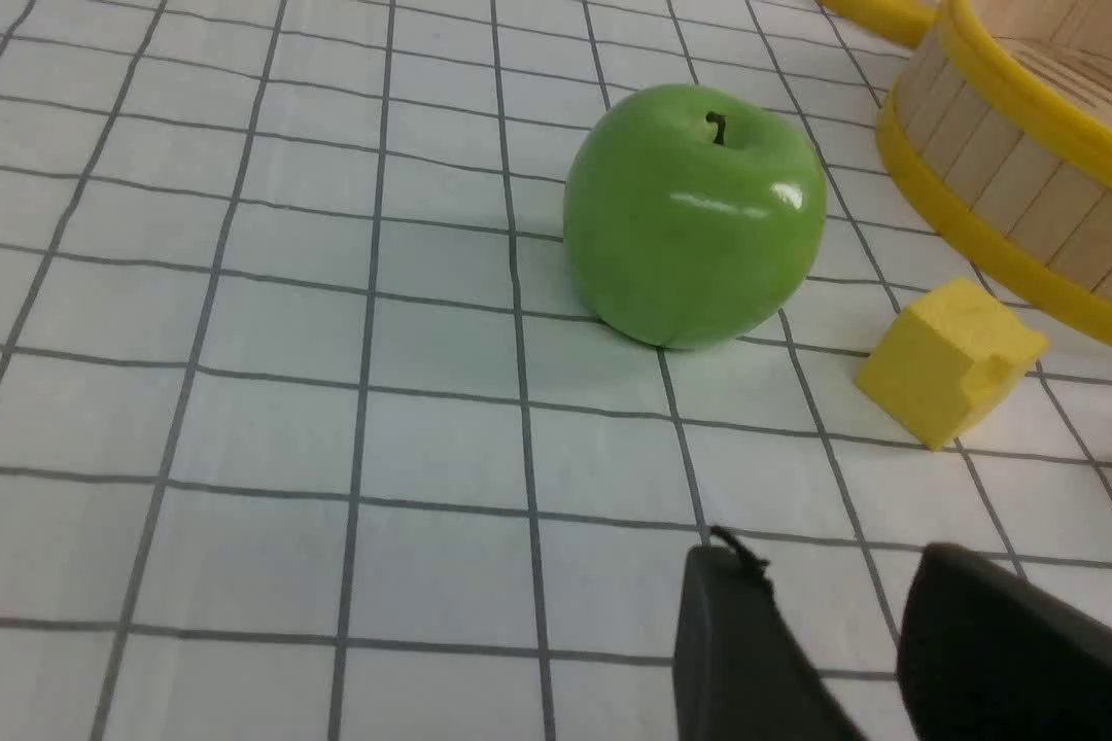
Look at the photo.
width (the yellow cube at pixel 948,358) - 4.1 centimetres
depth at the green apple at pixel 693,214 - 26.3 centimetres
